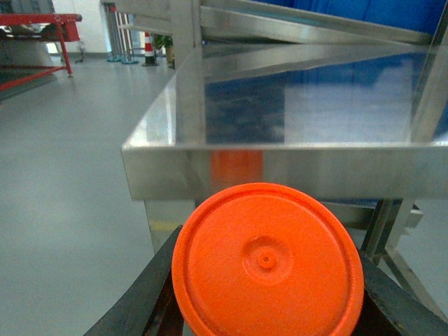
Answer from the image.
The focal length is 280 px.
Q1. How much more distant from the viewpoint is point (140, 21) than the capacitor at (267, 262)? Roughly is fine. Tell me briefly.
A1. I'd say 608 millimetres.

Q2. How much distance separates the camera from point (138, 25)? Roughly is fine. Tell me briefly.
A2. That's 689 millimetres.

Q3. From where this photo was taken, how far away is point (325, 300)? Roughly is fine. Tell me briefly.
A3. The depth is 63 millimetres.

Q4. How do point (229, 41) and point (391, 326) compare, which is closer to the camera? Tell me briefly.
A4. It looks like point (391, 326) is nearer.

